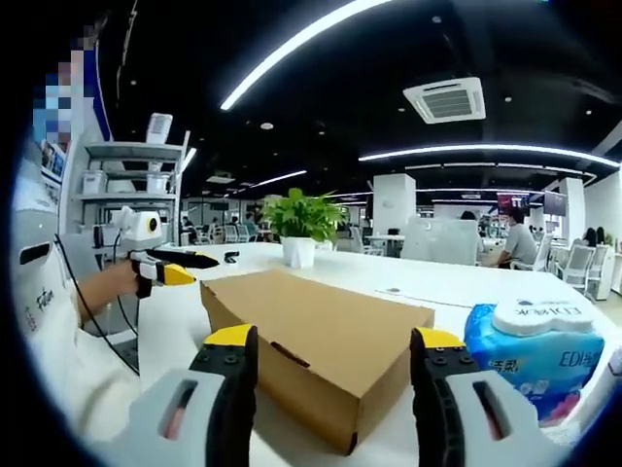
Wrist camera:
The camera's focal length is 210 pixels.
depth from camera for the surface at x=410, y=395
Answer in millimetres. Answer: 163
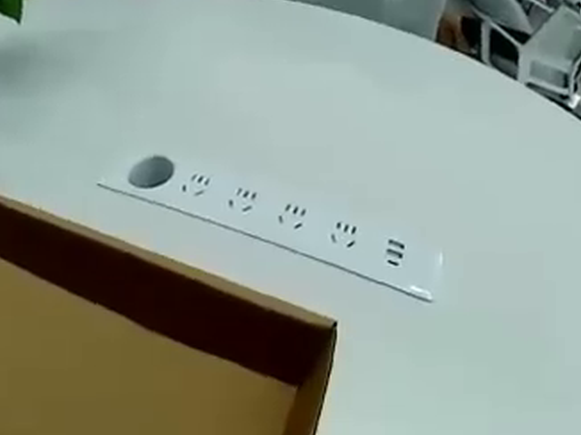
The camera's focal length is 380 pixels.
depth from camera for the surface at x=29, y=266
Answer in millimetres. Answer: 137
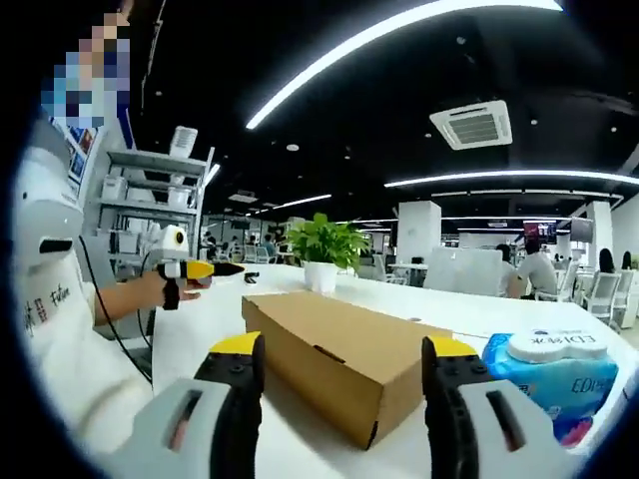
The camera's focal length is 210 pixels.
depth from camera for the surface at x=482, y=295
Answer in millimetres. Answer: 833
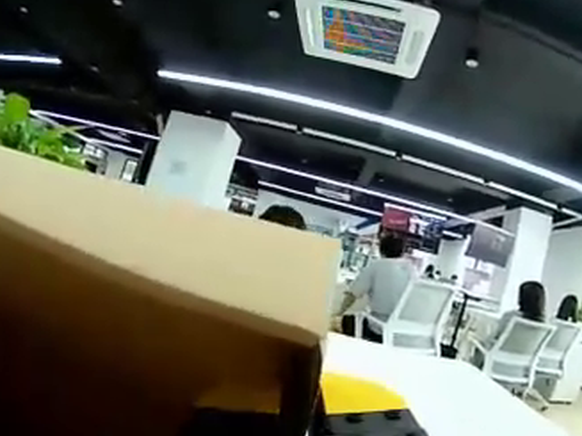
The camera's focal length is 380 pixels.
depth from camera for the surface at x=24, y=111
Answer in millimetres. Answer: 549
